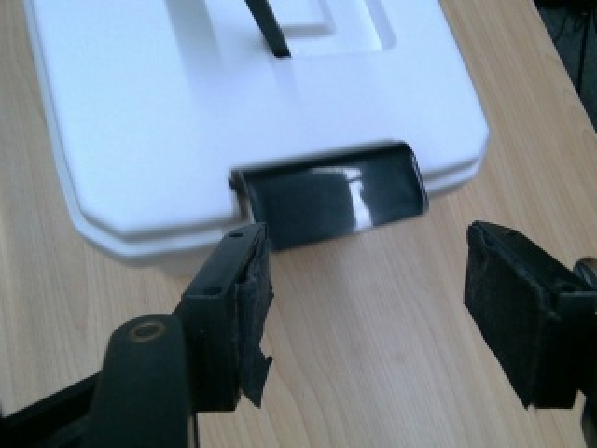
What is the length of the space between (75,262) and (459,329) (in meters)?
0.28

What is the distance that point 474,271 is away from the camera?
0.306ft

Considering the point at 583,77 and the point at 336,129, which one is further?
the point at 583,77

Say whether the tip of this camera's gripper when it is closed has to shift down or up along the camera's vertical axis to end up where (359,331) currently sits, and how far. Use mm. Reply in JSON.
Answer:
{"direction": "down", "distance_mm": 71}

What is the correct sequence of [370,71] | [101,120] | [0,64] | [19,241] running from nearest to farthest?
1. [101,120]
2. [370,71]
3. [19,241]
4. [0,64]

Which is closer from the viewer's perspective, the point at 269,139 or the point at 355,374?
the point at 269,139

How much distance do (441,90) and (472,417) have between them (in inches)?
9.49

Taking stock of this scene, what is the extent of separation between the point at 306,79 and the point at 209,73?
0.04 metres

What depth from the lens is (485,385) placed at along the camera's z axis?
0.30 metres

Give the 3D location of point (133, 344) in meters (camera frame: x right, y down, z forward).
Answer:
(-0.026, 0.019, 0.066)

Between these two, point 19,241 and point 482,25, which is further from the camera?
point 482,25

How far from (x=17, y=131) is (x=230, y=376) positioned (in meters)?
0.29

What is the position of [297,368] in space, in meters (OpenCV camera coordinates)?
(0.000, 0.099, 0.277)

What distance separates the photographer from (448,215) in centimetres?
32.8

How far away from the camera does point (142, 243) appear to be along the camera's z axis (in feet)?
0.49

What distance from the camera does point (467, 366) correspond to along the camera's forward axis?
0.980 ft

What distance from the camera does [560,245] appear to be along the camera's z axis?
1.119 feet

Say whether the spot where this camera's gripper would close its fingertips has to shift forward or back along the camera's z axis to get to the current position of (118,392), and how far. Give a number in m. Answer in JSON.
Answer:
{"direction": "back", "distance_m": 0.055}

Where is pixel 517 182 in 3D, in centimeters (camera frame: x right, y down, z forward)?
(19.8, -3.8, 35.0)

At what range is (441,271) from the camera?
31.5cm

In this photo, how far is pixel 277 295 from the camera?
0.944 feet

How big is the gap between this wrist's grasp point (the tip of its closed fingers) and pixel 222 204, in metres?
0.06

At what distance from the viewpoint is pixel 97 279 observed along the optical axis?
0.27 metres

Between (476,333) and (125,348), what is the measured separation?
30.2cm

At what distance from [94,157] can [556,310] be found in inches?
5.73

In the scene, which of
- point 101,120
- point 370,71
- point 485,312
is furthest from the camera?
point 370,71

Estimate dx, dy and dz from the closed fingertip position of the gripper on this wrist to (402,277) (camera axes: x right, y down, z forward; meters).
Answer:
(0.062, 0.035, 0.197)
